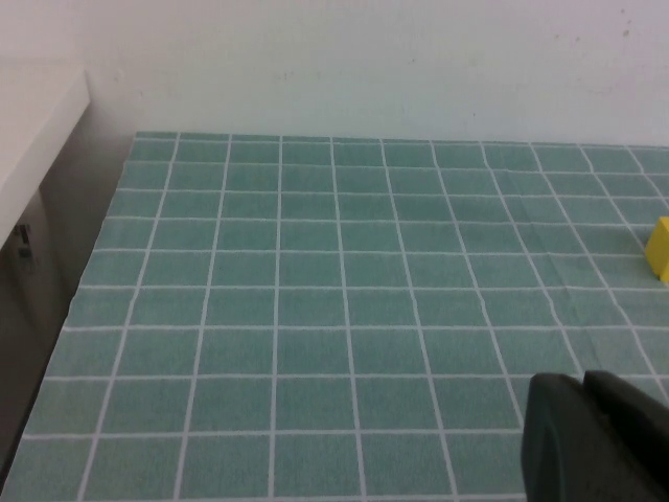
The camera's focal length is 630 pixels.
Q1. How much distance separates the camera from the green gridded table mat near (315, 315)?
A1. 43.9 centimeters

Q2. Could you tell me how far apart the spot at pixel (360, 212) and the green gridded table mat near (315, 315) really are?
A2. 13.2 centimeters

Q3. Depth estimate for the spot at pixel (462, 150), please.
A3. 63.5 centimeters

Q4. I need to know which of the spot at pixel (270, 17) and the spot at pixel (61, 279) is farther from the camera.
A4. The spot at pixel (61, 279)

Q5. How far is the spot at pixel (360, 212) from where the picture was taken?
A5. 54.0 centimeters

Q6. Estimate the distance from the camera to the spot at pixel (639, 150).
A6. 65.5 centimeters

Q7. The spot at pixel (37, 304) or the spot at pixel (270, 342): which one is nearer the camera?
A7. The spot at pixel (270, 342)

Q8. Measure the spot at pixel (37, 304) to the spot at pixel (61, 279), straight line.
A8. 4.5 centimeters

